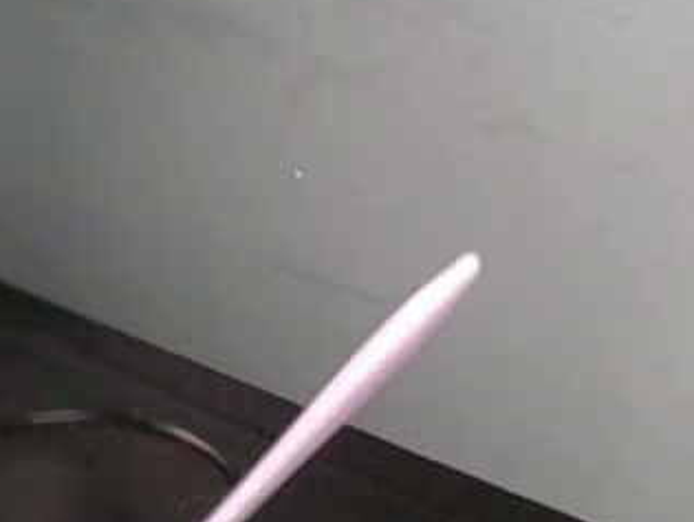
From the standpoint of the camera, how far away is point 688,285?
67.3cm

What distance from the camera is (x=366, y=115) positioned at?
745 mm

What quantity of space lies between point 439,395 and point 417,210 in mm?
172

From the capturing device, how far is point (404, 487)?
1.454 ft

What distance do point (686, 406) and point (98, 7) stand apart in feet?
2.067

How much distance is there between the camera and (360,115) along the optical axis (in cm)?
74.7

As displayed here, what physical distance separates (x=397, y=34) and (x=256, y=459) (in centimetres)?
40.3

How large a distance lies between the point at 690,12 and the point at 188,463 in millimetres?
523

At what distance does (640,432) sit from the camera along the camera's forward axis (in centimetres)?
72.1

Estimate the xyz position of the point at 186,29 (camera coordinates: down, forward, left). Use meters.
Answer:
(-0.204, 0.791, 0.142)

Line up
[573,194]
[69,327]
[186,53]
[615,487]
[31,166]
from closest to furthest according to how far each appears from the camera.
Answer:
[69,327]
[573,194]
[615,487]
[186,53]
[31,166]

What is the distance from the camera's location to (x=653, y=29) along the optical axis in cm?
63.9

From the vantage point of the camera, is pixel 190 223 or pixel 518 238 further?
pixel 190 223

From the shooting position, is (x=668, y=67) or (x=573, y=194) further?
(x=573, y=194)

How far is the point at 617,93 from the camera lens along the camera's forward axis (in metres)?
0.660

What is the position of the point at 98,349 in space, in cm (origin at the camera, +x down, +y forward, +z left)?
(5.2, 50.7, 14.4)

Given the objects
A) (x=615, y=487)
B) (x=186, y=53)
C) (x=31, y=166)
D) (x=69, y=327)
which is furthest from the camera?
(x=31, y=166)

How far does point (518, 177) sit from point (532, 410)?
0.207 meters

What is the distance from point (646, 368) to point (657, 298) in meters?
0.062

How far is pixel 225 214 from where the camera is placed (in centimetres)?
82.4

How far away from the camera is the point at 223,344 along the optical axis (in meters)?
0.863

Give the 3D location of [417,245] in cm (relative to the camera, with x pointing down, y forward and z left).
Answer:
(-1.3, 75.7, -6.2)
